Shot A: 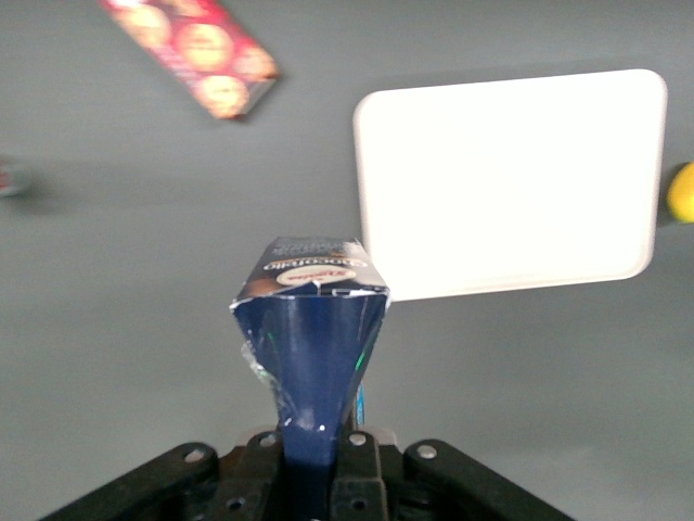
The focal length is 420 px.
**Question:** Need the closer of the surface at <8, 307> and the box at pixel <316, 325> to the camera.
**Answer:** the box at pixel <316, 325>

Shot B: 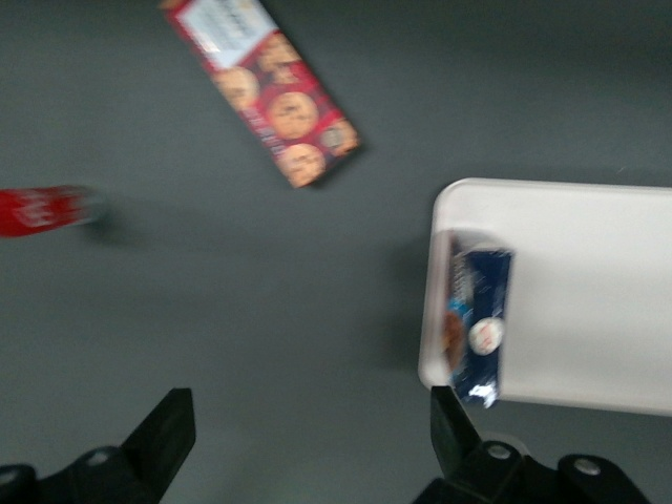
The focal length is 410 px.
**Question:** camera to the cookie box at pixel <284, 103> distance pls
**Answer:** 42.7cm

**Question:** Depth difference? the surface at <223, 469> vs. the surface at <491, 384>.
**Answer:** 18.8cm

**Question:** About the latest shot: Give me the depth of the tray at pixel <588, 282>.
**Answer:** 46.0cm

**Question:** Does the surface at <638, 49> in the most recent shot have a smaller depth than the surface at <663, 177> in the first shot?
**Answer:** yes

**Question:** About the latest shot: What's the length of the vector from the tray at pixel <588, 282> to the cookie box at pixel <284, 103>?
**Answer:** 39.2cm

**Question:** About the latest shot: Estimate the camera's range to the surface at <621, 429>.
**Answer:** 49.0cm

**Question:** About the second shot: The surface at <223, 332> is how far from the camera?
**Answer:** 52.2cm

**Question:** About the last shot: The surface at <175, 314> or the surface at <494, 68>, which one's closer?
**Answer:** the surface at <494, 68>

